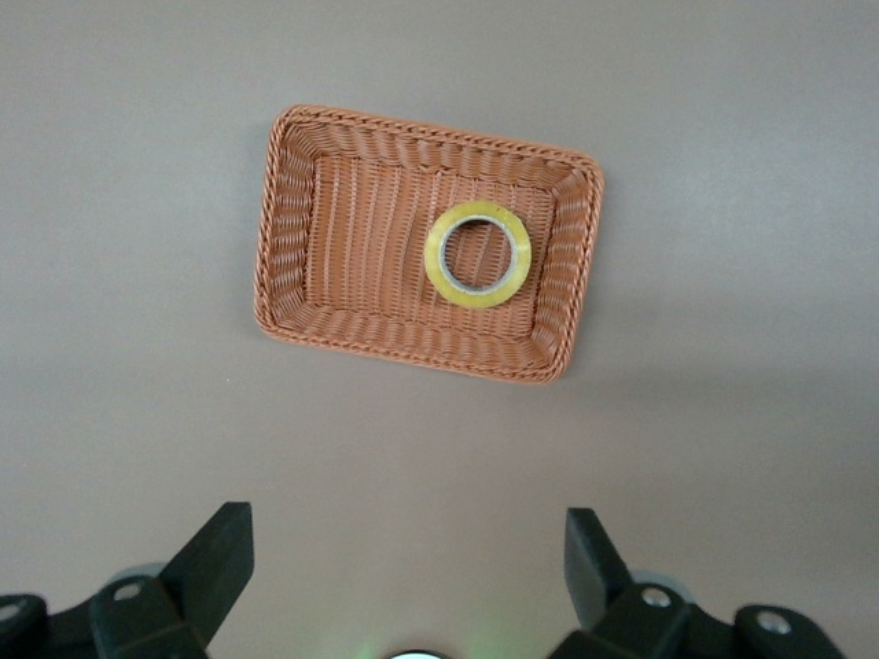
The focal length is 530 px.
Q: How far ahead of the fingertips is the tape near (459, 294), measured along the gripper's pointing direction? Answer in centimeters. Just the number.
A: 41.7
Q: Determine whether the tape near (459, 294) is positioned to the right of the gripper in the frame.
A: Yes.
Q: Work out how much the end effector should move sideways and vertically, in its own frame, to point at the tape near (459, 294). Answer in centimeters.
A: 2.6 to the right; 7.0 up
